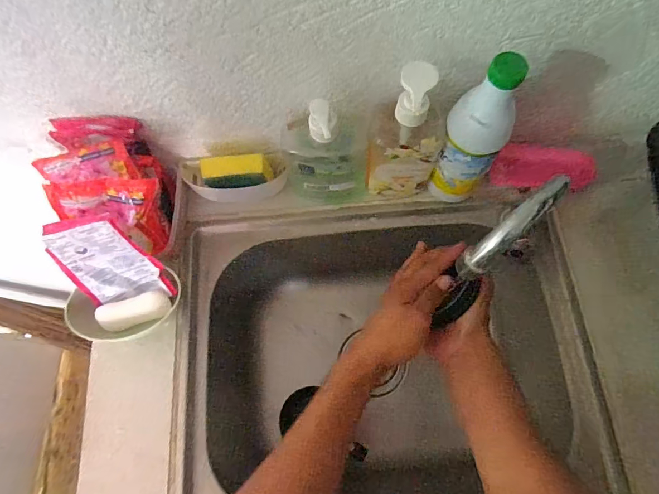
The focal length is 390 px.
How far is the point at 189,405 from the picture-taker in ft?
1.528

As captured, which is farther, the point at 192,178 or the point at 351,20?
the point at 192,178

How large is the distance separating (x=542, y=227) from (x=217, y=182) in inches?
16.64

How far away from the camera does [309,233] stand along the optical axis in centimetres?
54.2

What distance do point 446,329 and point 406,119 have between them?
22.3 cm

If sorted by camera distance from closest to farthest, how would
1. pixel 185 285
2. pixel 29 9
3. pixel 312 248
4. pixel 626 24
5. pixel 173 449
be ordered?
pixel 29 9
pixel 626 24
pixel 173 449
pixel 185 285
pixel 312 248

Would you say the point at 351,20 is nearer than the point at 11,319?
Yes

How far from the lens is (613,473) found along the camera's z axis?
415 millimetres

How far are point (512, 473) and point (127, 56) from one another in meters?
0.512

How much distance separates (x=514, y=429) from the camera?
361mm

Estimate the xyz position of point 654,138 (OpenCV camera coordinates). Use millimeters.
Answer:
(366, -122, 430)

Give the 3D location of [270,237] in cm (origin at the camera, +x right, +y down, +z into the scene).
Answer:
(-7.9, -1.2, 53.7)

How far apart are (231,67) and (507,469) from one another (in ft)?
1.493

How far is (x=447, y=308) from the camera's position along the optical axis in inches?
16.42

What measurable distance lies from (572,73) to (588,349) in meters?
0.318

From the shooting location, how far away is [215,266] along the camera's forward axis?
0.524m

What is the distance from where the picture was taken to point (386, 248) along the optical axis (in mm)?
703

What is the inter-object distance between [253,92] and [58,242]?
247mm

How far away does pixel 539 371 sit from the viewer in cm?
49.1

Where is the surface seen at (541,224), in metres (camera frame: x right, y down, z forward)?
(0.285, -0.030, 0.517)

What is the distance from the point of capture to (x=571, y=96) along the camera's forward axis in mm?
464

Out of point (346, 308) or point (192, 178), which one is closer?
point (192, 178)

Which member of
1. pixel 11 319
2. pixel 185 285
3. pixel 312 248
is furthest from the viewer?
pixel 11 319
